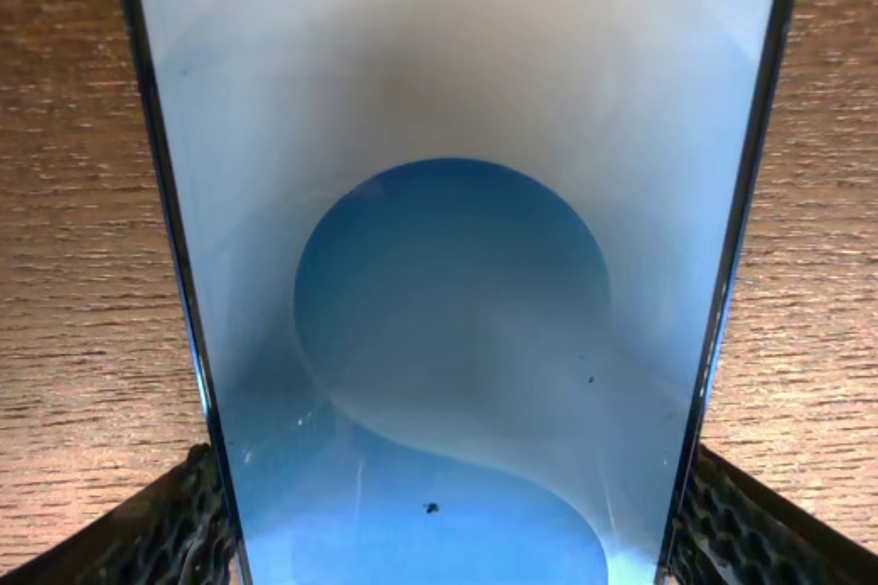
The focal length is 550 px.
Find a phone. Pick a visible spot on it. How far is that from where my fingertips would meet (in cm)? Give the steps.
Where the fingertips would meet: at (452, 476), depth ≈ 9.5 cm
Phone: at (459, 147), depth ≈ 6.7 cm
Ahead = object depth - fingertip depth = 6.7 - 9.5 = -2.8 cm
Right of the fingertips ≈ 0.1 cm
Down from the fingertips ≈ -5.0 cm
Total distance = √(ahead² + right² + down²) = √((-2.8)² + 0.1² + (-5.0)²) = 5.7 cm
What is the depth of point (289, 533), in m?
0.09
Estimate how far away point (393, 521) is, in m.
0.09
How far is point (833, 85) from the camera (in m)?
0.07
